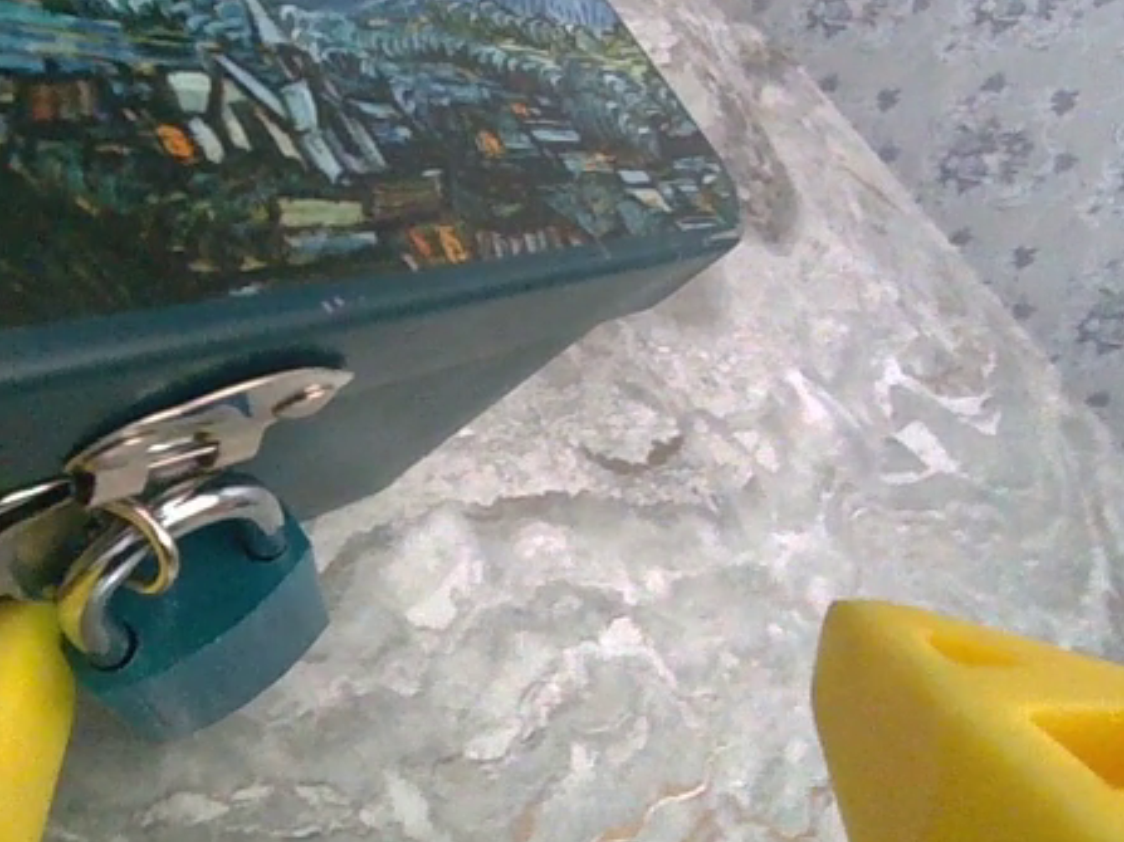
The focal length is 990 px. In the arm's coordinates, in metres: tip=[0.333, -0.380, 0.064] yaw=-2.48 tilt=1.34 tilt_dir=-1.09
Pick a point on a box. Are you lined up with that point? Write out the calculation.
Box: at (114, 59)
Where the gripper would land if lowered vertically: (212, 798)
Gap right in the image ~ -0.051 m
Gap up in the image ~ 0.017 m
Image right, in the arm's axes = (cos(yaw), sin(yaw)) = (cos(-2.48), sin(-2.48)) = (-0.789, -0.614)
Image up, in the arm's axes = (-sin(yaw), cos(yaw)) = (0.614, -0.789)
Move = gap right * image right + gap up * image up = -0.051 * (-0.789, -0.614) + 0.017 * (0.614, -0.789) = (0.051, 0.018) m
Target = tip + move = (0.333, -0.380) + (0.051, 0.018) = (0.384, -0.362) m
Distance to move = sqrt(0.051**2 + 0.018**2) = 0.054 m
Lined up (within 0.02 m)? 0.054 >= 0.02, so no
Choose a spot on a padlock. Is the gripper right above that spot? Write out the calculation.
Padlock: at (199, 614)
Where the gripper would land if lowered vertically: (212, 798)
Gap right in the image ~ -0.022 m
Gap up in the image ~ -0.001 m
Image right, in the arm's axes = (cos(yaw), sin(yaw)) = (cos(-2.48), sin(-2.48)) = (-0.789, -0.614)
Image up, in the arm's axes = (-sin(yaw), cos(yaw)) = (0.614, -0.789)
Move = gap right * image right + gap up * image up = -0.022 * (-0.789, -0.614) + (-0.001) * (0.614, -0.789) = (0.017, 0.014) m
Target = tip + move = (0.333, -0.380) + (0.017, 0.014) = (0.350, -0.366) m
Distance to move = sqrt(0.017**2 + 0.014**2) = 0.022 m
Lined up (within 0.02 m)? 0.022 >= 0.02, so no
